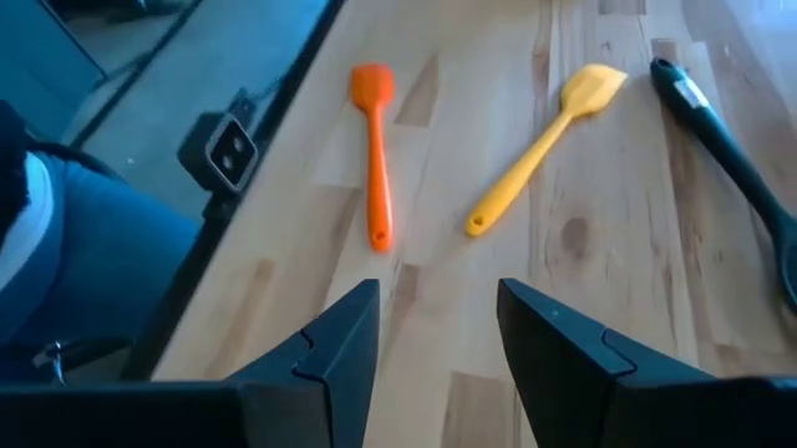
Q1. how much further forward from the jaw tips to the orange spatula
A1. 22.9 cm ahead.

Q2. Relative to the hand, does the orange spatula fall on the left or right?
A2. Looks like left.

